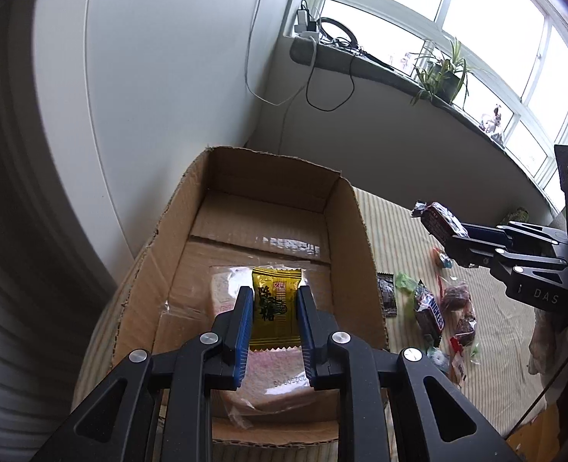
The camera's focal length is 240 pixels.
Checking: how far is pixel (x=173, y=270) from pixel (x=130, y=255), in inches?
2.0 in
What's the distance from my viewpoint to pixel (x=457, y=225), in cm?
15.2 cm
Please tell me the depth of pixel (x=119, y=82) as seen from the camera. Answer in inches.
4.2 in
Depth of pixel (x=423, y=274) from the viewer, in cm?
28.5 cm
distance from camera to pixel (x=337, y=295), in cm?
21.9 cm
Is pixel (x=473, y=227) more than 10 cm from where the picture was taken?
yep
